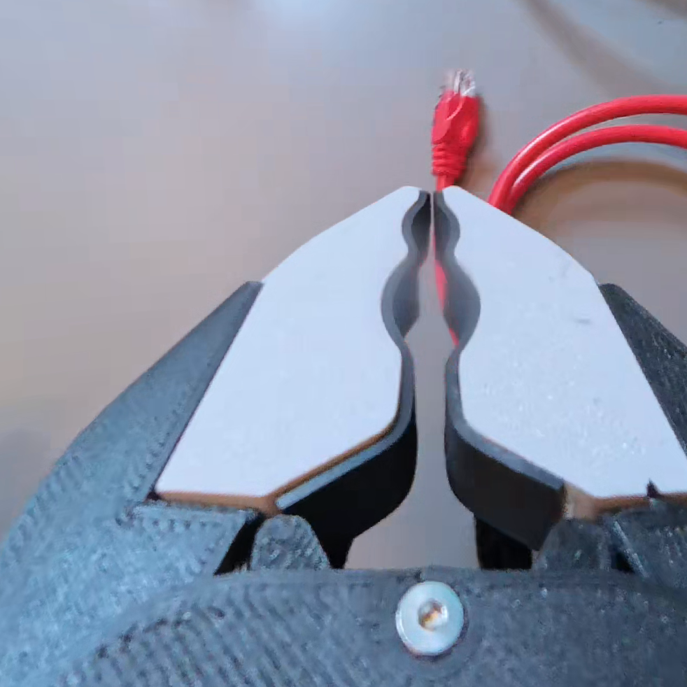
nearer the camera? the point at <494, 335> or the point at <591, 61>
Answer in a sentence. Comparing how far the point at <494, 335> and the point at <591, 61> are from the camera, the nearer is the point at <494, 335>.
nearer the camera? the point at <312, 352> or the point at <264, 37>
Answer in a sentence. Comparing how far the point at <312, 352> and the point at <264, 37> are from the camera, the nearer is the point at <312, 352>.
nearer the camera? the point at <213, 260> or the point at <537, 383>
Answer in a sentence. Comparing how far the point at <213, 260> and the point at <537, 383> are from the camera, the nearer is the point at <537, 383>.
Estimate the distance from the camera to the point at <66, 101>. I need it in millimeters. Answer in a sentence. The point at <66, 101> is at a depth of 213 millimeters.
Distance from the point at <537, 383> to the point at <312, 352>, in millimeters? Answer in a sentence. A straight line from the point at <312, 352> to the point at <537, 383> would be 32 millimeters long.
